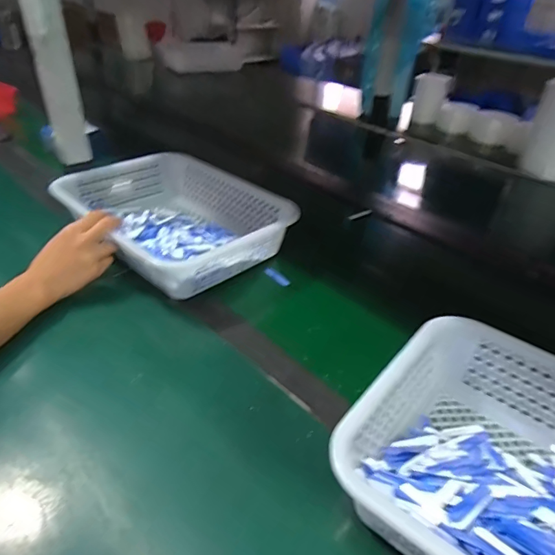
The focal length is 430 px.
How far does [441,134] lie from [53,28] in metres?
1.068

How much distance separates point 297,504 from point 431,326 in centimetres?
22.8

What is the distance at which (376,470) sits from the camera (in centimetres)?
37.9

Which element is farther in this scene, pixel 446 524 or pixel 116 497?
pixel 116 497

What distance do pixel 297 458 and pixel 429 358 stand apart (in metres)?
0.178

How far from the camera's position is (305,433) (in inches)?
17.43

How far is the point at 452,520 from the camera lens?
345mm

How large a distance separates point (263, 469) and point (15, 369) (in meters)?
0.314

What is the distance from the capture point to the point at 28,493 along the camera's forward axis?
0.382 metres

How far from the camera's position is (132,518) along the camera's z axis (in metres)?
0.376

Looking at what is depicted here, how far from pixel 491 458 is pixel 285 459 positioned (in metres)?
0.199

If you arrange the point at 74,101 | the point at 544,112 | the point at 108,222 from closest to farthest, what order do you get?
the point at 108,222 → the point at 74,101 → the point at 544,112

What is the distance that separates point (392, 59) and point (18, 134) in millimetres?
1021

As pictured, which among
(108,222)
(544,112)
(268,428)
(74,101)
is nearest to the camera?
(268,428)

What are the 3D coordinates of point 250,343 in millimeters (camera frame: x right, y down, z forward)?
(-35, 86, 564)

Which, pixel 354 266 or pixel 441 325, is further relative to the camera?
pixel 354 266

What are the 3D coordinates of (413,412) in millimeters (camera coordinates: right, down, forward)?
(143, 143, 456)

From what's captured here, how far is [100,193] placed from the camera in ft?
2.565

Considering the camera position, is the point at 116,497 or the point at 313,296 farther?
the point at 313,296

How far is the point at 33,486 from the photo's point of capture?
387 mm

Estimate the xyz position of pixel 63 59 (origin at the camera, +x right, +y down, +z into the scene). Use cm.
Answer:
(-32.9, -33.5, 66.1)

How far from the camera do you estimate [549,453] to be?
439 millimetres

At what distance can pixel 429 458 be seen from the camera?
402mm
